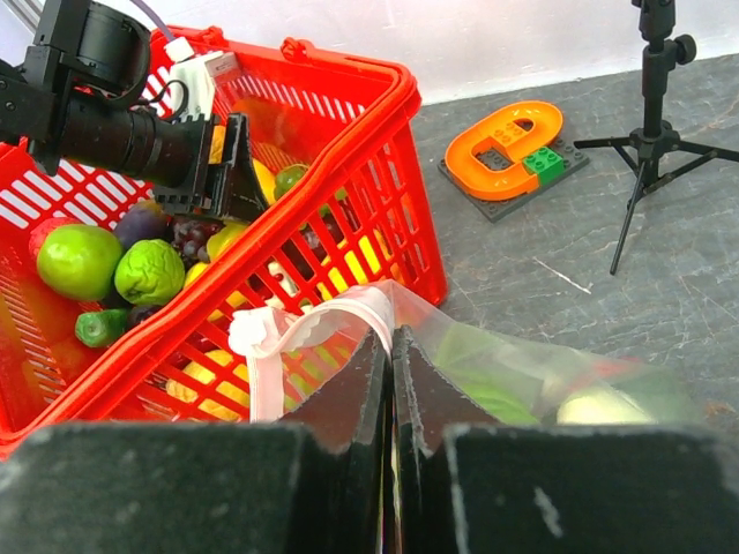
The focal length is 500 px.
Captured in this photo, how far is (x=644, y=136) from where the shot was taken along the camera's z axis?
43.0 centimetres

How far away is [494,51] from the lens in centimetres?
66.1

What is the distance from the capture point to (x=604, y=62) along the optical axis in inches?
24.46

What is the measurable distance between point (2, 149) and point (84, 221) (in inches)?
4.40

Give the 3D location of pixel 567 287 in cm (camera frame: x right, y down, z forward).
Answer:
(18.4, 1.0, 45.3)

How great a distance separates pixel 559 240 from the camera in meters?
0.488

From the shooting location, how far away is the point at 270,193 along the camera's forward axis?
0.580 metres

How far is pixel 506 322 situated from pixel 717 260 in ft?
0.614

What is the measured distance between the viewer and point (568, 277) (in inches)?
18.08

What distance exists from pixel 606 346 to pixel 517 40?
1.428ft

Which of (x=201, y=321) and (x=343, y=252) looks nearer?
(x=201, y=321)

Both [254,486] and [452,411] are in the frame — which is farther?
[452,411]

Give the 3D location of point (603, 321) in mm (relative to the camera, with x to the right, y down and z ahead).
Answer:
(202, 38, 420)

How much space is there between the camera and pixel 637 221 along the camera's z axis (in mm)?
466

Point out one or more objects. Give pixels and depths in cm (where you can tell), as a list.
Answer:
- bag [530,369]
- basket [301,57]: 39.6 cm

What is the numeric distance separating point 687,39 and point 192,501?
462 millimetres

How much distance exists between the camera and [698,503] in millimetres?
29

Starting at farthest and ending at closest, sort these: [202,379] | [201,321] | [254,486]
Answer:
[202,379], [201,321], [254,486]
